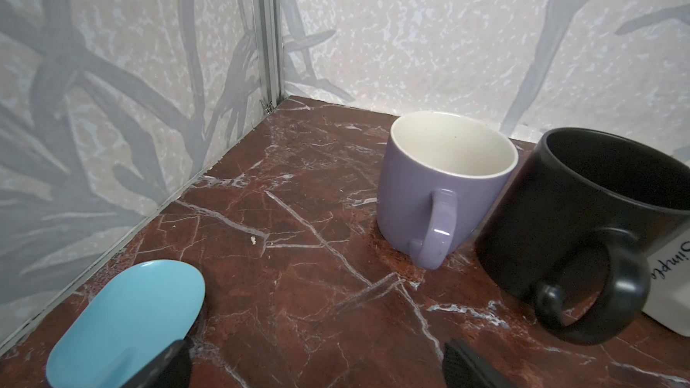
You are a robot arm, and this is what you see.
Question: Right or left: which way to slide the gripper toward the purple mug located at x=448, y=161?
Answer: Right

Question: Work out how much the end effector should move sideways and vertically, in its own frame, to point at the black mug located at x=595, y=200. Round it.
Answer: Right by 15cm, up by 3cm

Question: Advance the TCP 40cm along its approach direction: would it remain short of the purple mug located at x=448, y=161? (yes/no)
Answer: No

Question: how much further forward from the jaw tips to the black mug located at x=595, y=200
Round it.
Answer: 6cm

